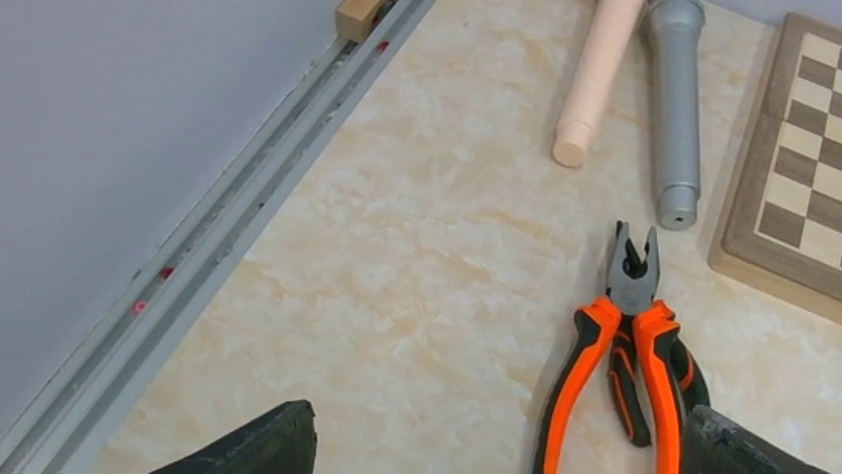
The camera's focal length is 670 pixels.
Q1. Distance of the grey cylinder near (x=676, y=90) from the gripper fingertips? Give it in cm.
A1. Looks like 44.2 cm.

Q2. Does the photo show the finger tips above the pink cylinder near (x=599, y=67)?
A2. No.

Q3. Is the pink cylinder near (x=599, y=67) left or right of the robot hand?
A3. Right, as far as I can tell.

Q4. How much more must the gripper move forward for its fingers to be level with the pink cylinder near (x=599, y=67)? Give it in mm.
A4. 409 mm more.

